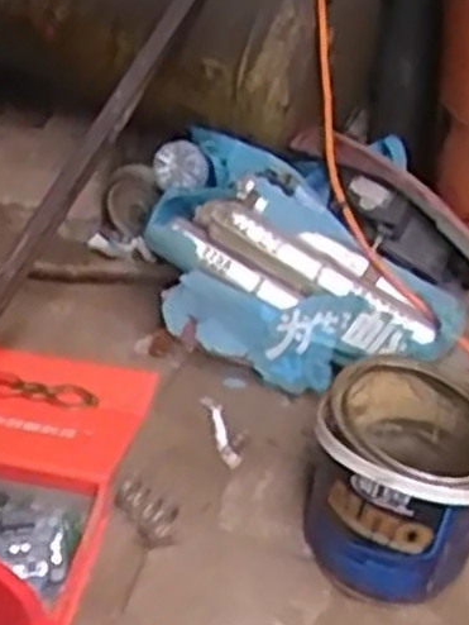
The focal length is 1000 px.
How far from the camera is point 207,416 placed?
3.447 ft

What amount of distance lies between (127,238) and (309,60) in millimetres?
339

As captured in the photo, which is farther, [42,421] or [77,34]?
[77,34]

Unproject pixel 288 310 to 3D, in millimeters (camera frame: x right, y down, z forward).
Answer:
(58, -2, 1059)

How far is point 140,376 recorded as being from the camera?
3.557ft

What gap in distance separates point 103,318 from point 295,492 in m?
0.324

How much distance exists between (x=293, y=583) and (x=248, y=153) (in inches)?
20.04

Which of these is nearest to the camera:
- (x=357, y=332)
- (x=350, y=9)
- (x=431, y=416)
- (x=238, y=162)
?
(x=431, y=416)

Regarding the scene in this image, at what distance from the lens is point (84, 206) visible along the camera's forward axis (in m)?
1.322

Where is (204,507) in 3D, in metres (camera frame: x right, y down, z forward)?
(-0.028, 0.184, 0.953)

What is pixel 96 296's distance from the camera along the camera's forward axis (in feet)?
3.867

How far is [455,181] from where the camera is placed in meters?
1.186

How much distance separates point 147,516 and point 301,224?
14.24 inches

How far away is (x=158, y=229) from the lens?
3.708 feet

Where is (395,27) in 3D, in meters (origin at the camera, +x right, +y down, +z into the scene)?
(0.226, -0.401, 1.379)

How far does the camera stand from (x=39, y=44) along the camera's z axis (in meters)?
1.300

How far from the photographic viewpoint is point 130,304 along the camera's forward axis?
3.795 ft

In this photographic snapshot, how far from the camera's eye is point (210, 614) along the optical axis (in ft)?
2.862

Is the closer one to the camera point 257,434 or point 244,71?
point 257,434

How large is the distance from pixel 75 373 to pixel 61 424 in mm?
84

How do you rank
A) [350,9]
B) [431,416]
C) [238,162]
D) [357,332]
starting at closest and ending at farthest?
[431,416]
[357,332]
[238,162]
[350,9]

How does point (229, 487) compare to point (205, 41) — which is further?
point (205, 41)

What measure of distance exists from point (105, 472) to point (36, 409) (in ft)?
0.464
